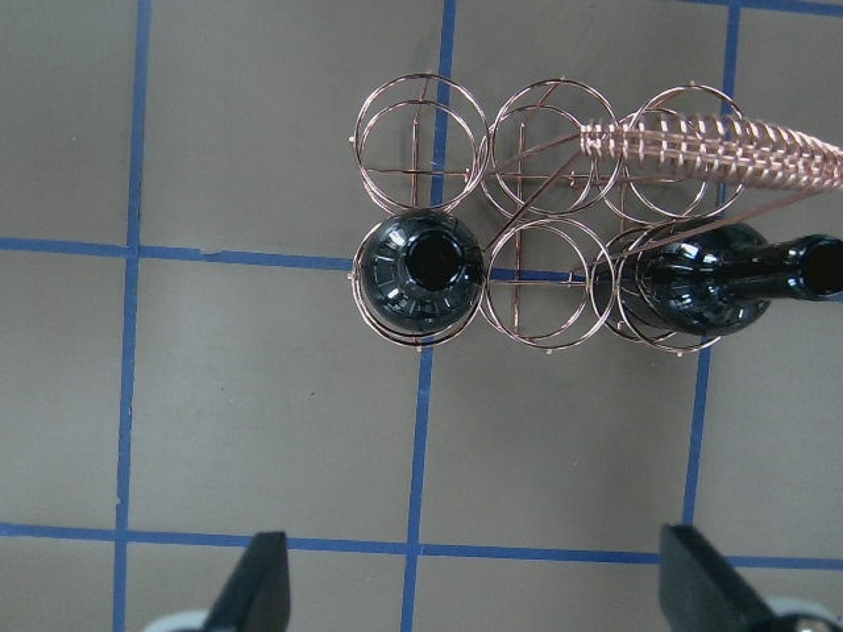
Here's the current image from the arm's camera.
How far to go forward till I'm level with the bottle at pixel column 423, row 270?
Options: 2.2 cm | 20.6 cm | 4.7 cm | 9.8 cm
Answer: 9.8 cm
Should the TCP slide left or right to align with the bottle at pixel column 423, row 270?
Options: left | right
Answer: left
